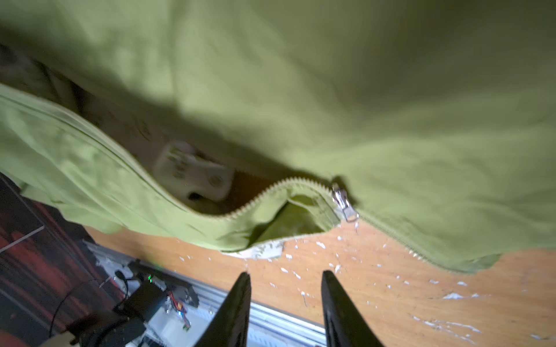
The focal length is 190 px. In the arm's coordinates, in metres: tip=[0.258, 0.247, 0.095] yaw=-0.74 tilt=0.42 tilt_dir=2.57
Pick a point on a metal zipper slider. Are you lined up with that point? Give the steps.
Metal zipper slider: pixel (345, 202)
Spot straight below the gripper: (319, 191)
Error right in the image ≈ 0.020 m
Error up in the image ≈ -0.006 m
Image right, in the arm's axes = (cos(yaw), sin(yaw)) = (cos(-0.74), sin(-0.74)) = (0.738, -0.674)
Image up, in the arm's axes = (-sin(yaw), cos(yaw)) = (0.674, 0.738)
Move = error right · image right + error up · image up = 0.020 · (0.738, -0.674) + (-0.006) · (0.674, 0.738) = (0.011, -0.018) m
Target = tip + move = (0.258, 0.247) + (0.011, -0.018) = (0.269, 0.229) m
Length of the move = √(0.011² + (-0.018)²) = 0.021 m
Lined up (within 0.02 m)? 0.021 ≥ 0.02, so no
